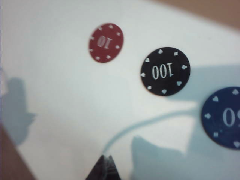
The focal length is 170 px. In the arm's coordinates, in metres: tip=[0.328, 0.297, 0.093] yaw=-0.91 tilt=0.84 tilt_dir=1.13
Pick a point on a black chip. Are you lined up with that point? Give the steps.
Black chip: pixel (165, 71)
Where the gripper would land if lowered straight down: (137, 145)
Gap right in the picture ≈ 0.024 m
Gap up in the picture ≈ 0.057 m
Picture right, in the arm's axes = (cos(yaw), sin(yaw)) = (cos(-0.91), sin(-0.91)) = (0.614, -0.790)
Picture up, in the arm's axes = (-sin(yaw), cos(yaw)) = (0.790, 0.614)
Move = gap right · picture right + gap up · picture up = 0.024 · (0.614, -0.790) + 0.057 · (0.790, 0.614) = (0.060, 0.016) m
Goal = tip + move = (0.328, 0.297) + (0.060, 0.016) = (0.388, 0.313) m
Length of the move = √(0.060² + 0.016²) = 0.062 m
Lined up (within 0.02 m)? 0.062 ≥ 0.02, so no
